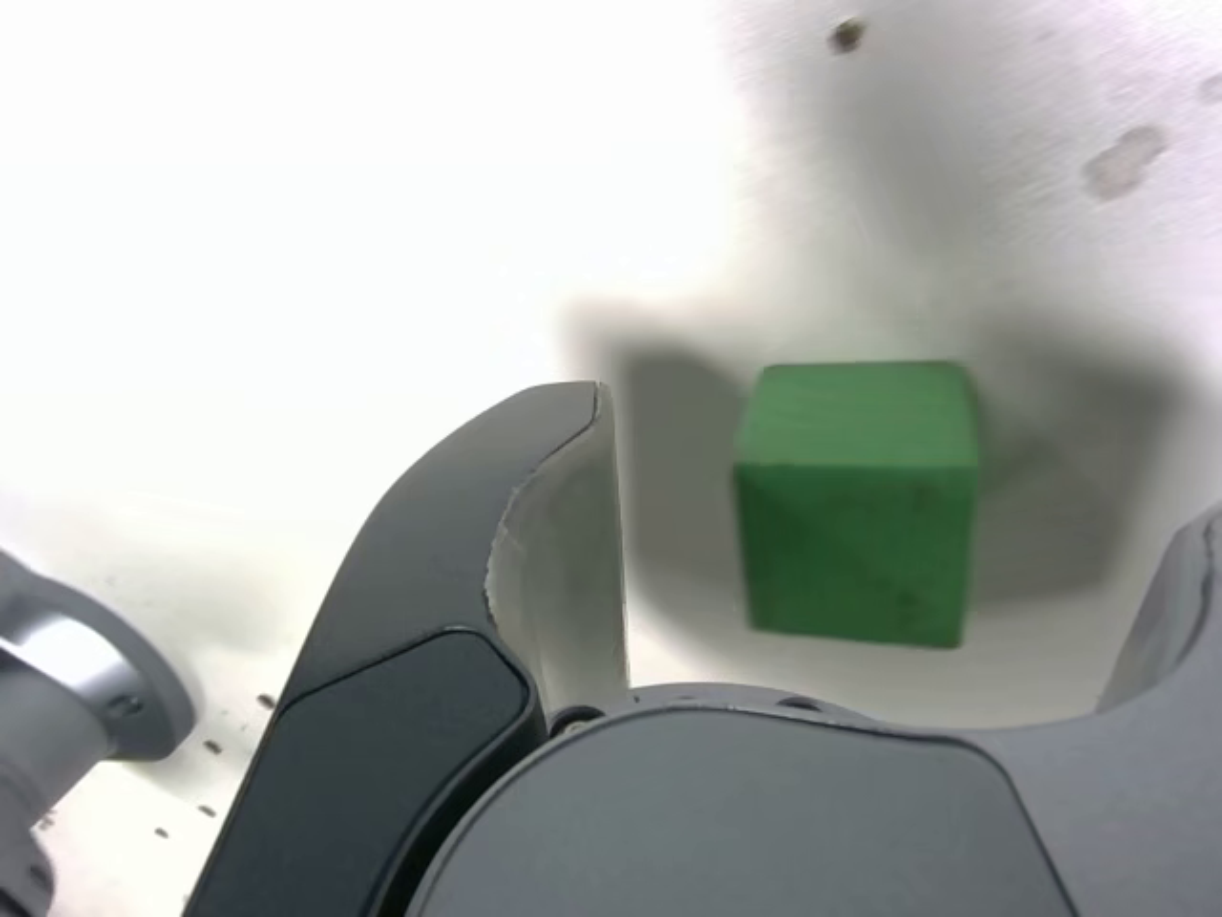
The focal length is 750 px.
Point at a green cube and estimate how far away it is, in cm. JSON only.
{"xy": [862, 499], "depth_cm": 12.9}
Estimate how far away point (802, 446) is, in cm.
13.4
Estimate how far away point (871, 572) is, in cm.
13.6
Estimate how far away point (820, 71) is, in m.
0.130
